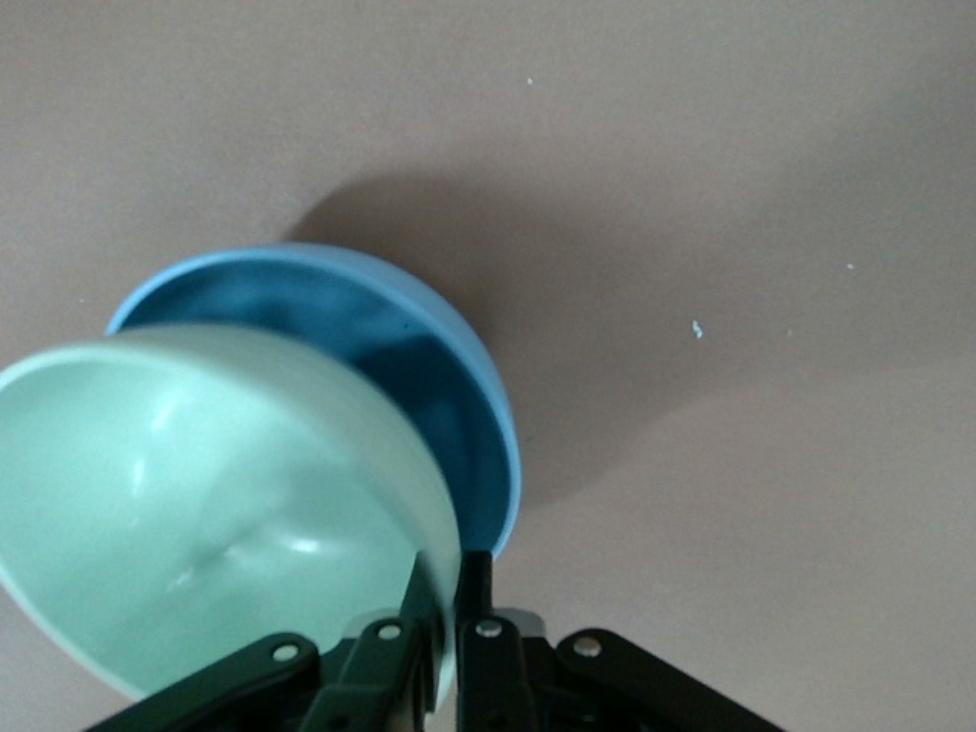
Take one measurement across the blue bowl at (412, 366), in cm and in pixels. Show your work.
True size ≈ 12.3 cm
Edges: (188, 261), (519, 462)
Apparent size = √((519 - 188)² + (462 - 261)²) = 387 px
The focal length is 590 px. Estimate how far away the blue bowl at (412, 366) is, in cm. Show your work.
Distance from the camera = focal length · true size / apparent size = 590 · 12.3 / 387 = 18.8 cm
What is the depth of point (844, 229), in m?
0.178
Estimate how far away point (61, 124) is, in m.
0.201
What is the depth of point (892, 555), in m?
0.229
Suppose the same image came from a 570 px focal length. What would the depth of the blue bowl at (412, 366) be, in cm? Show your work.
Distance from the camera = focal length · true size / apparent size = 570 · 12.3 / 387 = 18.1 cm
